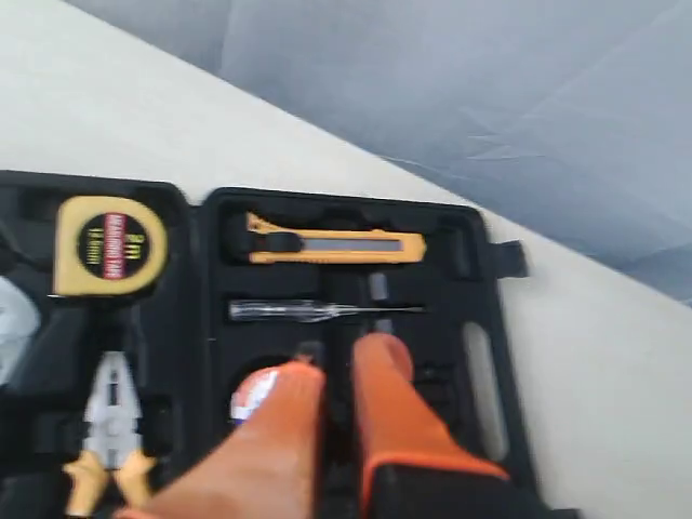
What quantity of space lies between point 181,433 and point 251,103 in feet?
0.77

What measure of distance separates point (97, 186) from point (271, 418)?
278 mm

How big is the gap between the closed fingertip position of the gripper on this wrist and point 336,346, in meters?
0.22

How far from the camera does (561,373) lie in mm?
420

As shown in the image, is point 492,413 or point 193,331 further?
point 492,413

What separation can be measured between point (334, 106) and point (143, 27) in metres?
0.17

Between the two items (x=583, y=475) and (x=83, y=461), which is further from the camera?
(x=583, y=475)

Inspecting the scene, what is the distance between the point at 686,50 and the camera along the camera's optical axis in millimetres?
337

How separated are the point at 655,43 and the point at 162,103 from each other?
0.33 m

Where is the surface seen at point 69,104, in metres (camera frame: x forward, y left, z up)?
(0.354, 0.181, 0.087)

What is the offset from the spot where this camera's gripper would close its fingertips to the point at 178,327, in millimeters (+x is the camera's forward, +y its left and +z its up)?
(184, 94, -19)

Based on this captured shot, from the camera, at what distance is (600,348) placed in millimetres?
440

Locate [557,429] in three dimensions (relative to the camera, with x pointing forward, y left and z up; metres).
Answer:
(0.403, -0.159, -0.145)

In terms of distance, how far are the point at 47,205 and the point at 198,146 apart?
0.11 meters

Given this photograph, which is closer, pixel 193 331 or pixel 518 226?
pixel 193 331

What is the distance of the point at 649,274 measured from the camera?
0.56m

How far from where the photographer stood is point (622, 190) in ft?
1.54

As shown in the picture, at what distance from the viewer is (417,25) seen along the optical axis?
1.238 ft

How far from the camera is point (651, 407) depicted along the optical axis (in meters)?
0.44

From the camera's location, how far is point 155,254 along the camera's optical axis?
12.24 inches

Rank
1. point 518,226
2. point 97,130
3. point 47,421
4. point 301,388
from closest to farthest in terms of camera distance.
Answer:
point 301,388, point 47,421, point 97,130, point 518,226

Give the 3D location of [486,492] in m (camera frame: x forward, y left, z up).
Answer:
(0.064, -0.017, -0.031)

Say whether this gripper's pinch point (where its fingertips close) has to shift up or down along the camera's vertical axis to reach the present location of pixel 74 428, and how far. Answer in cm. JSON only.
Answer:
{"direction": "down", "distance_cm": 6.9}

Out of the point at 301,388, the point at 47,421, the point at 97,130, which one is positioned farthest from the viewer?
the point at 97,130

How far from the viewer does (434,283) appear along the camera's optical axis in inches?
15.24

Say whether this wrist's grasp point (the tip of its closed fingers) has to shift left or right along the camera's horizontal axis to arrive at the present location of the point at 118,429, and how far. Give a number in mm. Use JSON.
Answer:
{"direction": "left", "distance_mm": 120}
